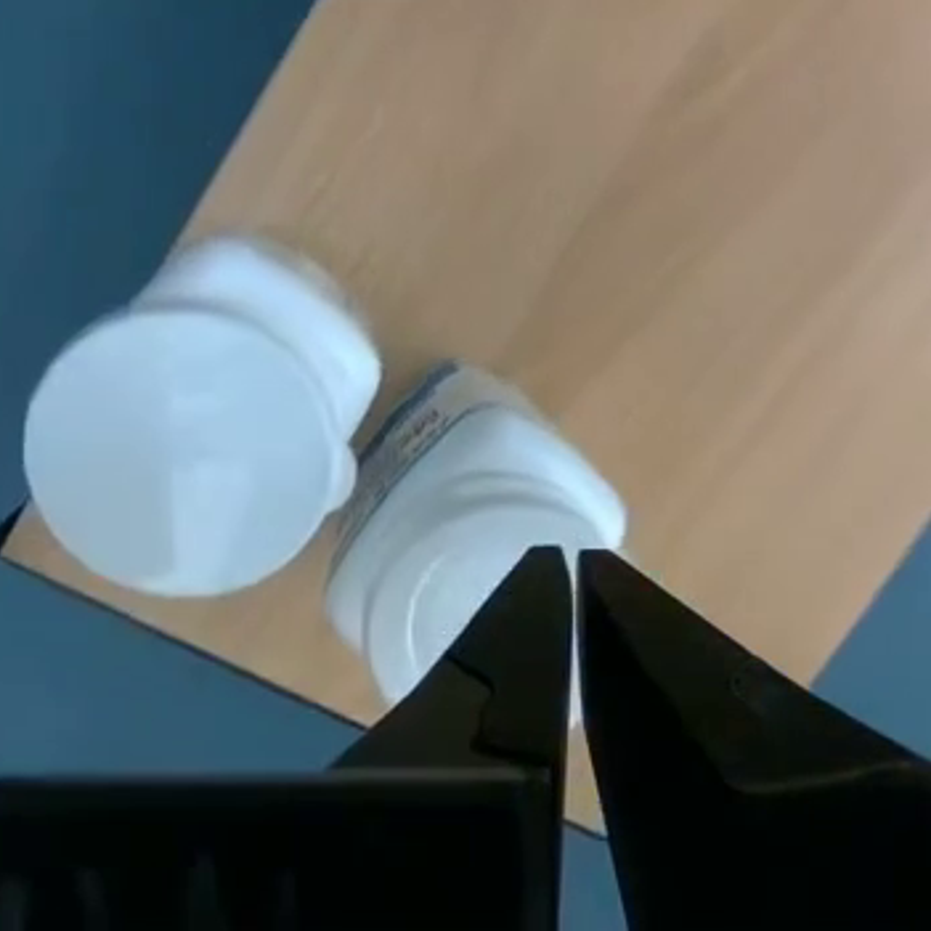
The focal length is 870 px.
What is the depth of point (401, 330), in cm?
18.8
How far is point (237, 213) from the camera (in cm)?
17.6
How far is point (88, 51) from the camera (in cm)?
20.2
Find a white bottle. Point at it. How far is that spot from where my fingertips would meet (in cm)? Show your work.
Where the fingertips would meet: pixel (590, 598), depth ≈ 10.9 cm
White bottle: pixel (202, 399), depth ≈ 10.0 cm
Forward = object depth − fingertip depth = 10.0 − 10.9 = -0.9 cm
Right of the fingertips ≈ -4.6 cm
Down from the fingertips ≈ -2.4 cm
Total distance = √(forward² + right² + down²) = √((-0.9)² + (-4.6)² + (-2.4)²) = 5.3 cm
